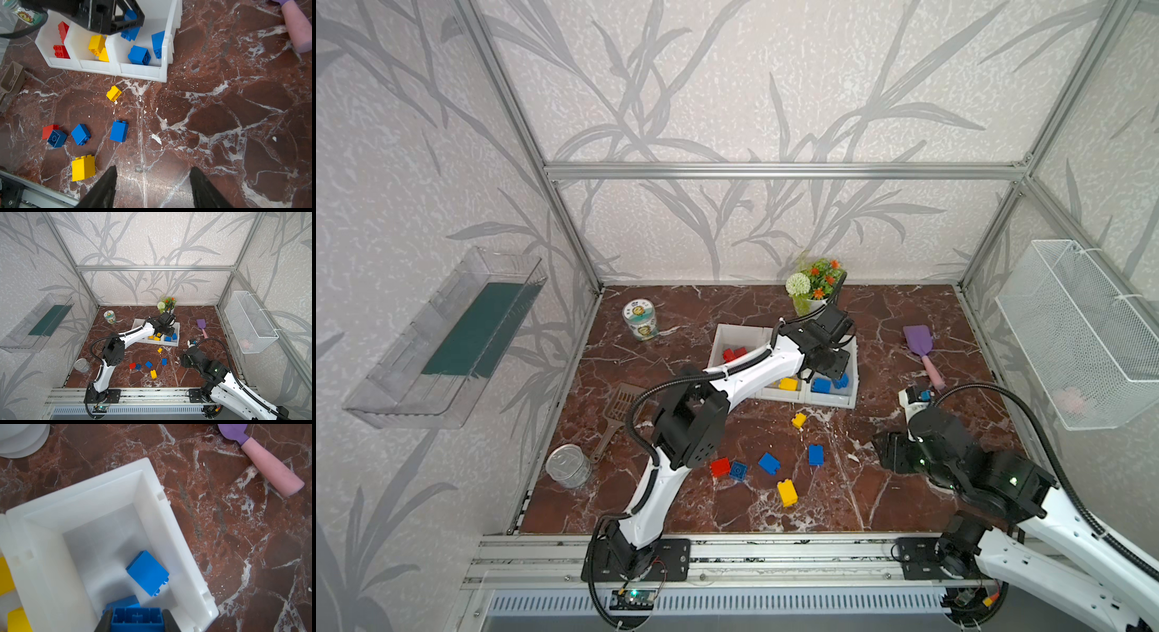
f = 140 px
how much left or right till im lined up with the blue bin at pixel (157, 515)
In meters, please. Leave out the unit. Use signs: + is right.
0.020

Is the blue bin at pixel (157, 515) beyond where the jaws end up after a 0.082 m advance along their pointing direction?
no

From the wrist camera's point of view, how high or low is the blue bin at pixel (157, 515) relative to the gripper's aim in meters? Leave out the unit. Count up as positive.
0.044

